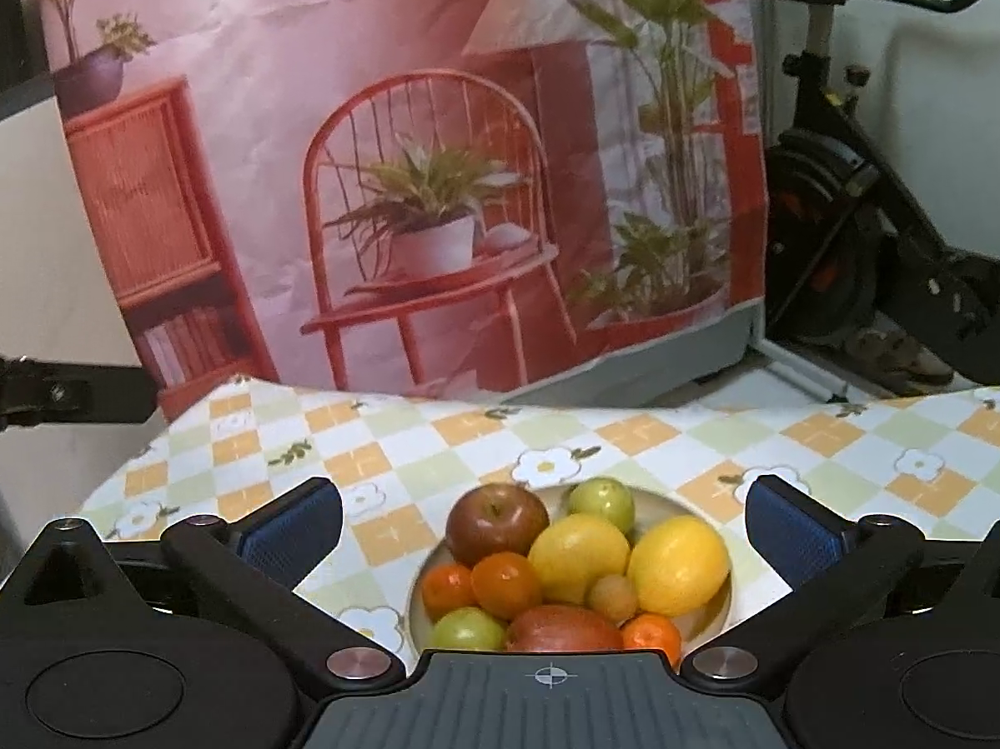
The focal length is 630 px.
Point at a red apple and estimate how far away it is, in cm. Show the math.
Pixel: (496, 523)
Edges: (445, 532), (547, 510)
Size in pixels = √((547 − 445)² + (532 − 510)²) = 104 px
Actual size ≈ 6.5 cm
Depth = focal length × actual size / size in pixels = 630 × 6.5 / 104 = 39.4 cm
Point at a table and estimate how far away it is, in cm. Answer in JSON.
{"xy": [906, 444], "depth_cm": 43.6}
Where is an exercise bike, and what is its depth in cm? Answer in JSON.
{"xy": [964, 306], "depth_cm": 93.5}
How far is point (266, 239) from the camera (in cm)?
87.4
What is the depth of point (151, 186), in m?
0.760
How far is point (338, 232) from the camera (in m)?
0.925
